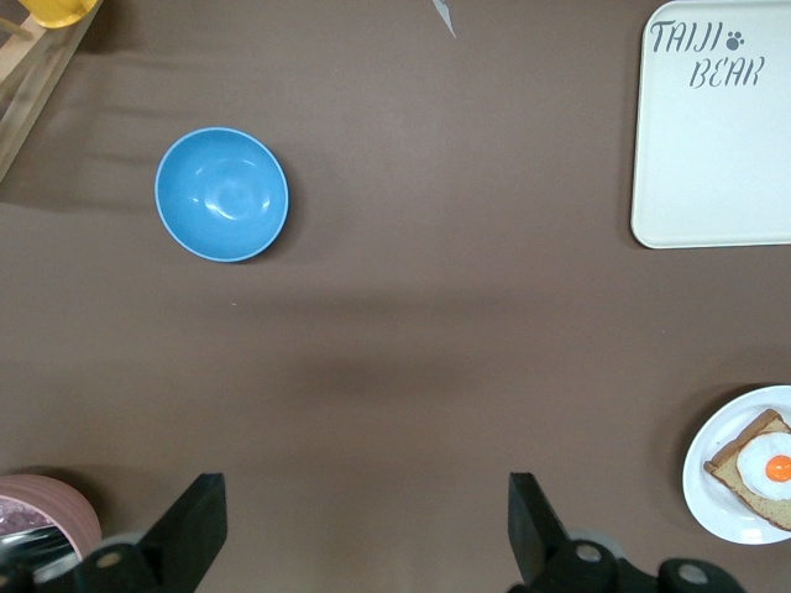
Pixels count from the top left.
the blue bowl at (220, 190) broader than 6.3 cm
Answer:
yes
